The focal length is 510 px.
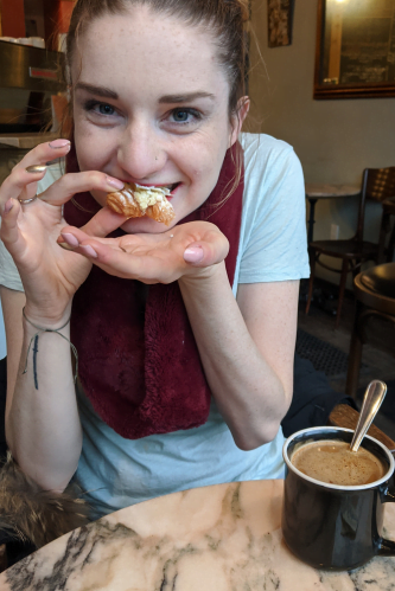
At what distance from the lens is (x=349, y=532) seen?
0.53 m

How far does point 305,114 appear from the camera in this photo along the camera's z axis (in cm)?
464

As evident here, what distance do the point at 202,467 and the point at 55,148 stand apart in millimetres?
631

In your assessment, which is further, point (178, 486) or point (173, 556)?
point (178, 486)

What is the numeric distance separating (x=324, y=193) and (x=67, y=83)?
313 cm

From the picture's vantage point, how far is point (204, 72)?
0.75 m

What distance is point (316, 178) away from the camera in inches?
183

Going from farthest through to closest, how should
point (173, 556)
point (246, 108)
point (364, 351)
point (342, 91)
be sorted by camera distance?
point (342, 91) > point (364, 351) > point (246, 108) > point (173, 556)

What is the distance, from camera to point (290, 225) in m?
1.04

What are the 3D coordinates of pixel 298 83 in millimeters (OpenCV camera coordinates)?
(927, -1952, 4677)

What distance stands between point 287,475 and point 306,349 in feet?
9.16

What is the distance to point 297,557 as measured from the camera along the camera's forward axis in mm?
563

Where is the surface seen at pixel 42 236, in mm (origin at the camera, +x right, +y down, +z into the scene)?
(-236, -90, 773)

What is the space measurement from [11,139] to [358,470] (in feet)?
6.68

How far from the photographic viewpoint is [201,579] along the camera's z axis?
0.53 metres

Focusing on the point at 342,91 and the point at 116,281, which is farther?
the point at 342,91

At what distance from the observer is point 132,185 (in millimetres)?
775

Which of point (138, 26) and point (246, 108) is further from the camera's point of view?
point (246, 108)

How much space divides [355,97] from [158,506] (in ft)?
13.3

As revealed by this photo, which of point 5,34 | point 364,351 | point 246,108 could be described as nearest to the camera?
point 246,108

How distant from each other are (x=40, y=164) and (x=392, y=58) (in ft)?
12.1

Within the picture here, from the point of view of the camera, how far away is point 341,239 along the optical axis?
164 inches

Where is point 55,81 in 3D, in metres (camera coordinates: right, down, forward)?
(-0.73, -1.10, 2.59)
